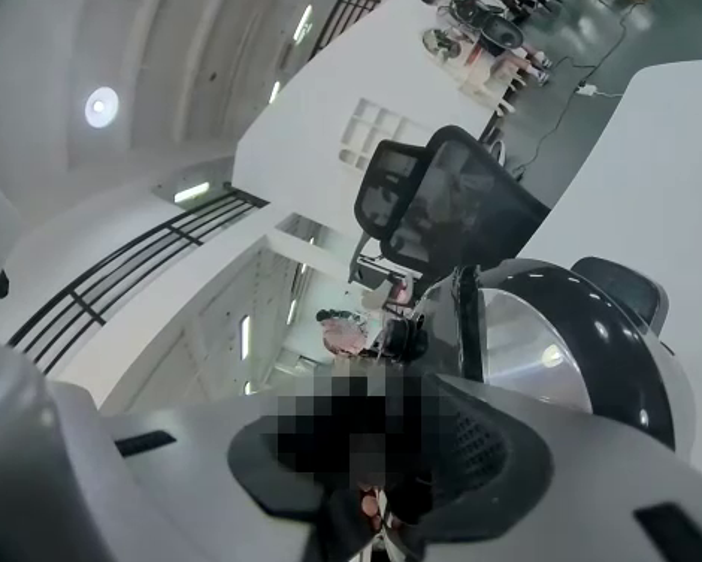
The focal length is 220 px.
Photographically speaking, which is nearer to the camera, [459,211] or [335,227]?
[459,211]

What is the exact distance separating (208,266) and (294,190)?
2.009m

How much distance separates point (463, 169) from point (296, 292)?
6449mm

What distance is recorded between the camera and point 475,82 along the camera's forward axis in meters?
2.062

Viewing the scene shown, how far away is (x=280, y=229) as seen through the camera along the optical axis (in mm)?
3785

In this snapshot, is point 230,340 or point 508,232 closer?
point 508,232

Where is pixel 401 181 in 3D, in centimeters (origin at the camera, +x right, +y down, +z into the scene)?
(14.8, -30.9, 64.5)

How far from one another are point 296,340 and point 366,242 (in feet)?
18.440

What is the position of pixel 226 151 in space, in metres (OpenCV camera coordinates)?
(-3.311, -3.189, 5.064)

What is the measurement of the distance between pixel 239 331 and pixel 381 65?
4.709 m

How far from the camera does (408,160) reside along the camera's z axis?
58.9 cm

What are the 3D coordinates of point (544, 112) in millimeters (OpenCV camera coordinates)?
(1801, -1633, 1325)

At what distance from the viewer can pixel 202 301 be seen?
93.28 inches

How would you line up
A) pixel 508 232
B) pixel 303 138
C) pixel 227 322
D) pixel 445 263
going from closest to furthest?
pixel 508 232, pixel 445 263, pixel 303 138, pixel 227 322

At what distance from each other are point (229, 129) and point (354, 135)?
4493 mm

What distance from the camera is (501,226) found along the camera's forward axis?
58.6 centimetres

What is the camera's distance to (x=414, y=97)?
98.08 inches

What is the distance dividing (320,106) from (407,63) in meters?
1.422

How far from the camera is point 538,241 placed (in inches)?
12.71

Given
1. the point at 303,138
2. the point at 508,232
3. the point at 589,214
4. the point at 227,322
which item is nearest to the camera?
the point at 589,214

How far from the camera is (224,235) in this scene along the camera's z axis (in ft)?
9.809

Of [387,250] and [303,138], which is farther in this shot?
[303,138]

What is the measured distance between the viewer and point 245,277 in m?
3.880
